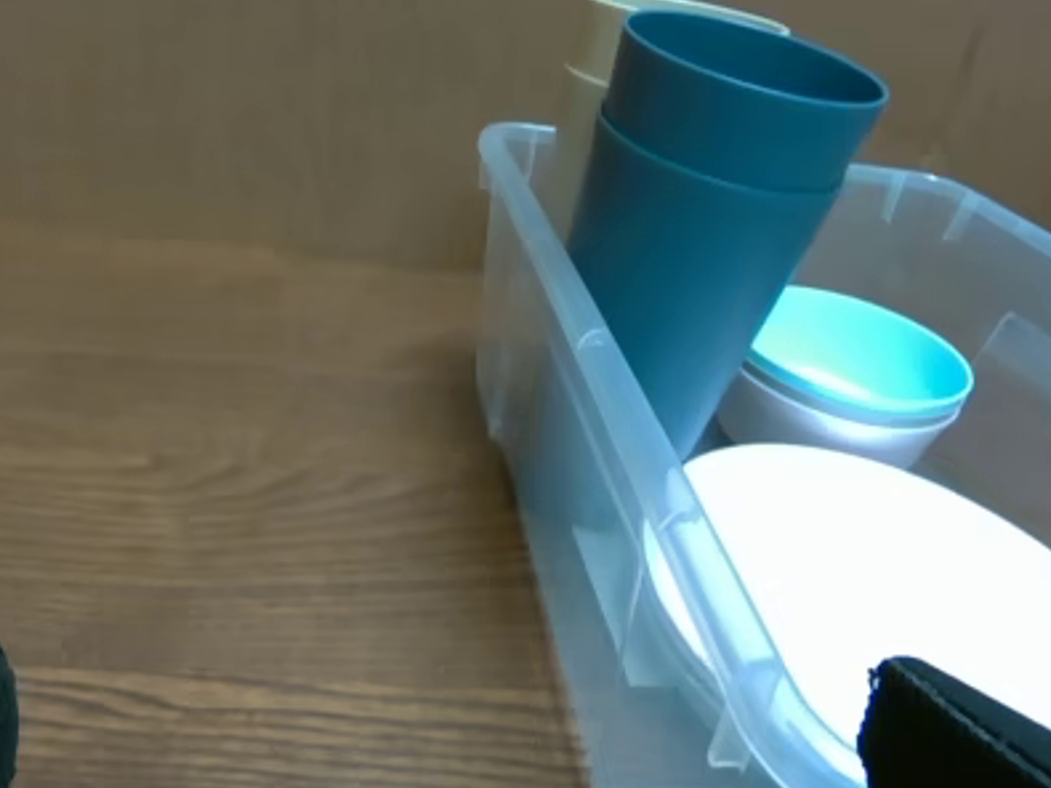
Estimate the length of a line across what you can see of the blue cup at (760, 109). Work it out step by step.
Real size ~ 8.2 cm
Edges: (612, 72), (865, 135)
Size in pixels = sqrt((865 - 612)**2 + (135 - 72)**2) = 261 px
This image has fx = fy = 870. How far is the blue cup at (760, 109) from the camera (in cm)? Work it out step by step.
Depth = focal length * real size / size in pixels = 870 * 8.2 / 261 = 27.3 cm
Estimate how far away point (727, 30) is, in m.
0.309
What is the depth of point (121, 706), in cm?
27.8
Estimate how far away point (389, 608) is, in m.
0.332
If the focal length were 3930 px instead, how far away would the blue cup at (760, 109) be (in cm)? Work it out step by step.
Depth = focal length * real size / size in pixels = 3930 * 8.2 / 261 = 123.5 cm
